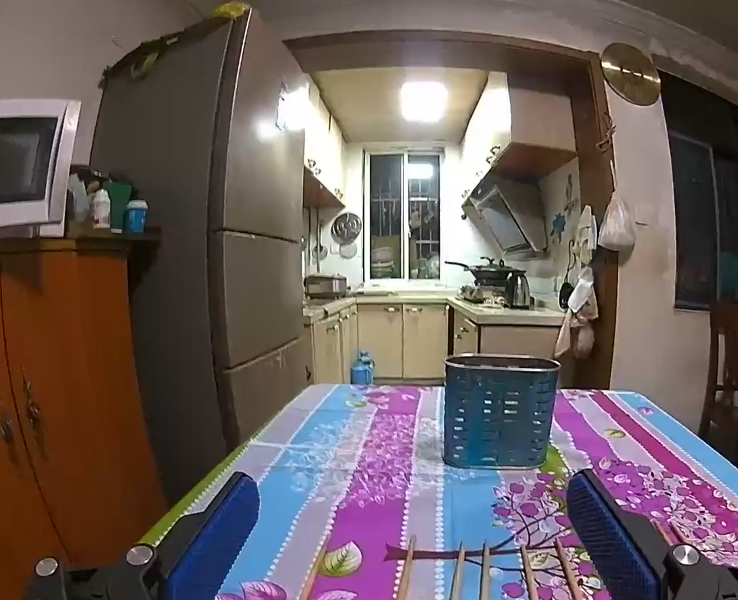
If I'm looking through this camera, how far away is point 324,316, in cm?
209.5 cm
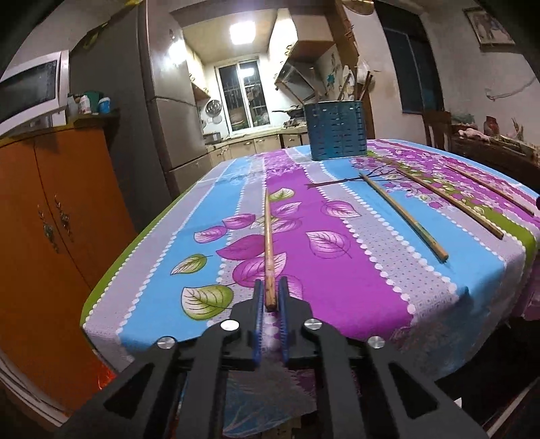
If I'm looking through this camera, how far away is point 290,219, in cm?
22.4 cm
